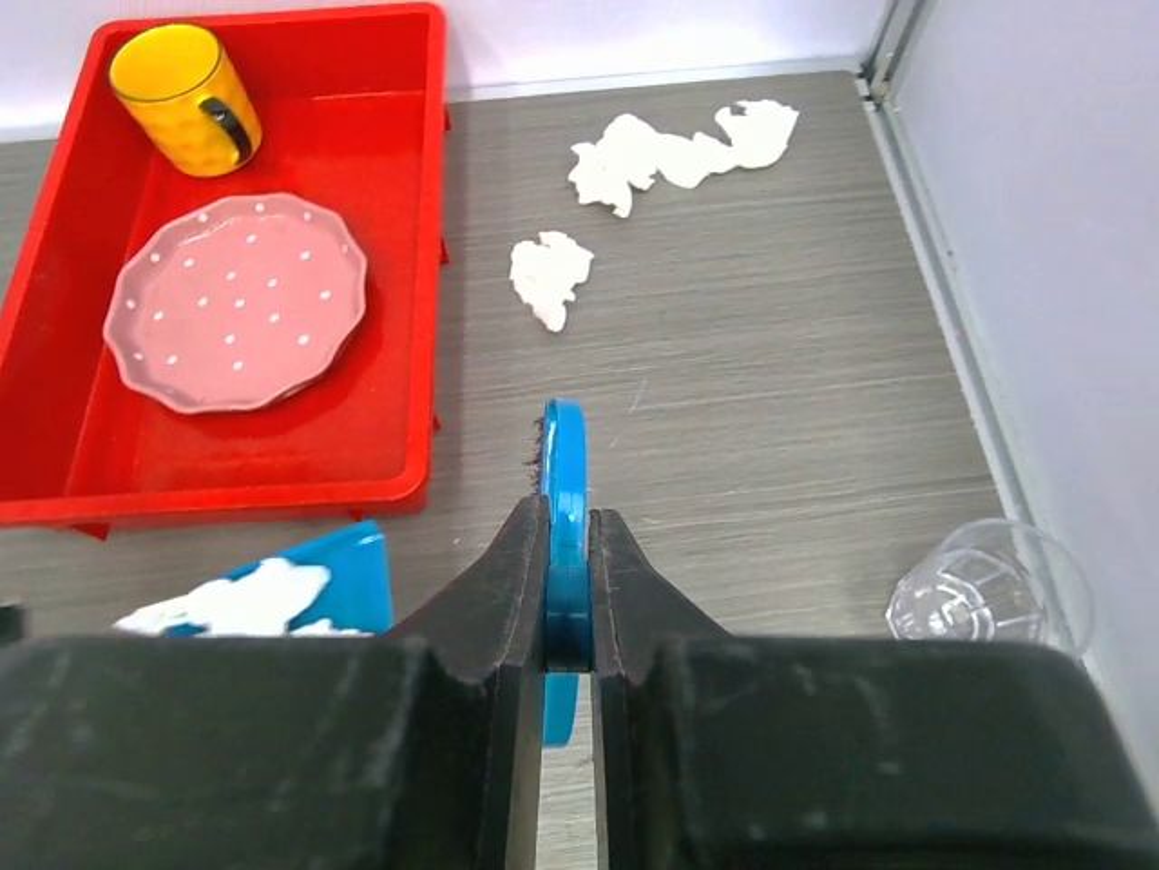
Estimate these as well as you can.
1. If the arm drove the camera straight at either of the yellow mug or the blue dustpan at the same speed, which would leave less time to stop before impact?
The blue dustpan
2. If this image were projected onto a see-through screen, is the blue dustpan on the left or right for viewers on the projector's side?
Left
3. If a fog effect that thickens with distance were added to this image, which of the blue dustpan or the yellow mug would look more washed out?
The yellow mug
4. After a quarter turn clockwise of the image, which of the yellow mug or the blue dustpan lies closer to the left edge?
The blue dustpan
